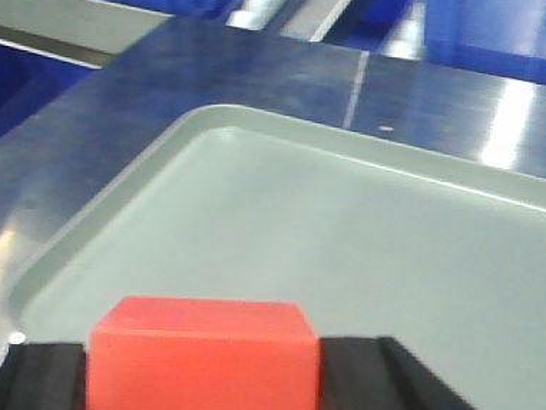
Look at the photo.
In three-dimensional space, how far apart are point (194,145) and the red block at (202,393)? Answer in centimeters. approximately 41.0 cm
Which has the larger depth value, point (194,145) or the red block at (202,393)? point (194,145)
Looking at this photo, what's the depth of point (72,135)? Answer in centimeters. approximately 51.0 cm
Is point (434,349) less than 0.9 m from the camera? yes
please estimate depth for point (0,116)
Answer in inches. approximately 51.0 in
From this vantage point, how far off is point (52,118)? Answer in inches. approximately 20.9 in
